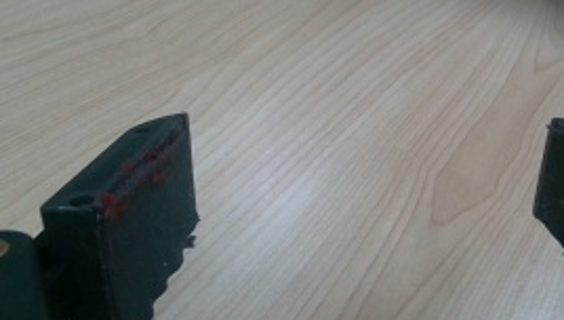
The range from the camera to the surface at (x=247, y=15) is 26.2 cm.
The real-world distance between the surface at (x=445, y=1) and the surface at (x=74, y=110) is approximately 22.5 cm.
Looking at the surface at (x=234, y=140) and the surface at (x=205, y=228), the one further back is the surface at (x=234, y=140).
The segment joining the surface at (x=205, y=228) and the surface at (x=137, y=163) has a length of 9.0 cm.
